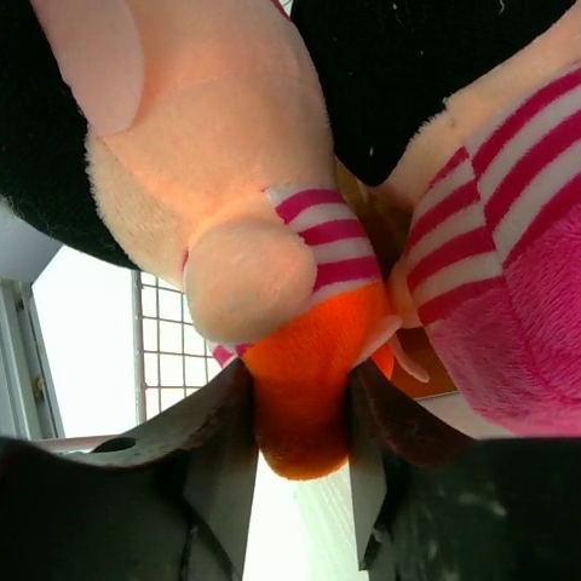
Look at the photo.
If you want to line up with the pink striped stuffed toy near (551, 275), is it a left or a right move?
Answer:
right
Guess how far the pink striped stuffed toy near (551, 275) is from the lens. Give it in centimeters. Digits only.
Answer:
9.2
